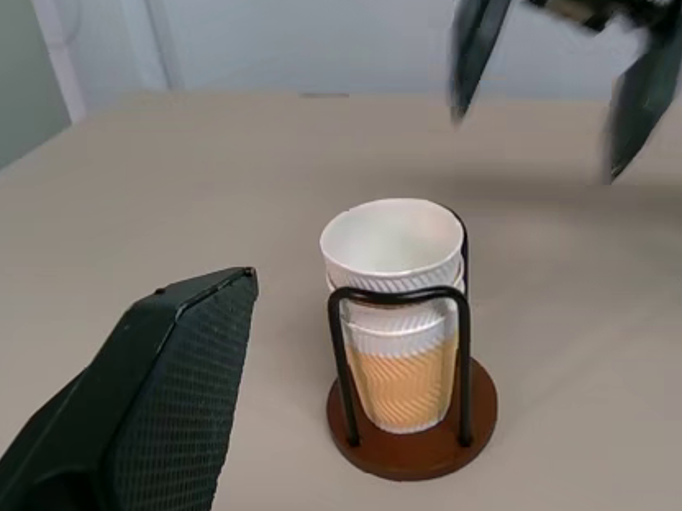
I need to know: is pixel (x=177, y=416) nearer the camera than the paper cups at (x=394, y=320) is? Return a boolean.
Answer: True
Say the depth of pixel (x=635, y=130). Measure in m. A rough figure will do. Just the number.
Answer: 0.24
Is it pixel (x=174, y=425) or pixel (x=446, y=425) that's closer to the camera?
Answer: pixel (x=174, y=425)
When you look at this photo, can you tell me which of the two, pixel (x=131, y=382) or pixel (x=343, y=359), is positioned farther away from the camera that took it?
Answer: pixel (x=343, y=359)
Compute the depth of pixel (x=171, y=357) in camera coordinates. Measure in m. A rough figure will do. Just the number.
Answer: 0.07
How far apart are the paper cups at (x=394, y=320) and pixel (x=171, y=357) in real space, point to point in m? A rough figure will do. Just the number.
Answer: 0.23
